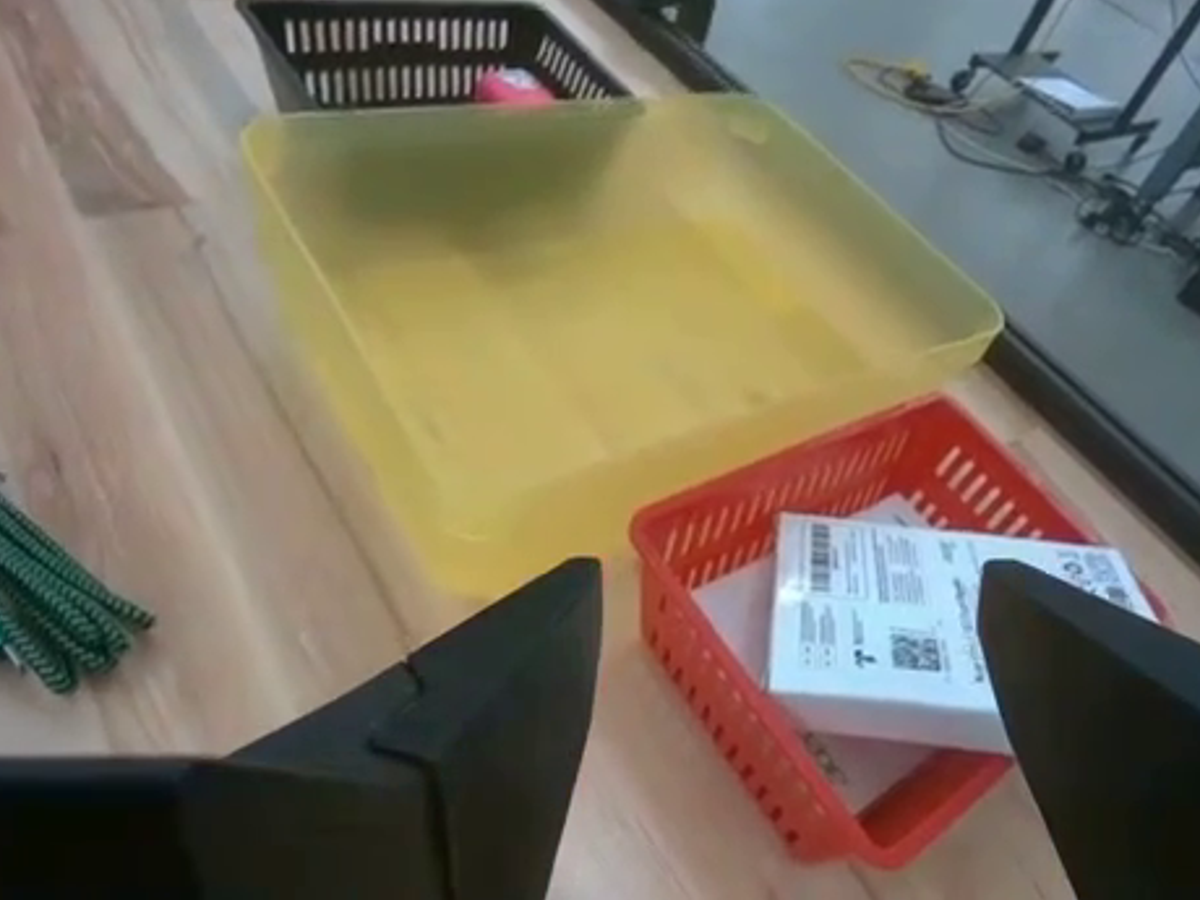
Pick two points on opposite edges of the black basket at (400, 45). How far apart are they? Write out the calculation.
Real size ~ 15.6 cm
Opposite edges: (262, 53), (588, 53)
Size in the image = 588 - 262 = 326 px
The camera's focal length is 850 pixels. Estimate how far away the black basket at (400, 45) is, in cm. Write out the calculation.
Distance from the camera = focal length * real size / size in the image = 850 * 15.6 / 326 = 40.7 cm
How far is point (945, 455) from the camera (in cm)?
32.8
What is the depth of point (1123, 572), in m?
0.273
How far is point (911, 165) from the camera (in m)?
2.669
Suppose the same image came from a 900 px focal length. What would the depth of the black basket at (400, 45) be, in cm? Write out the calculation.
Distance from the camera = focal length * real size / size in the image = 900 * 15.6 / 326 = 43.1 cm
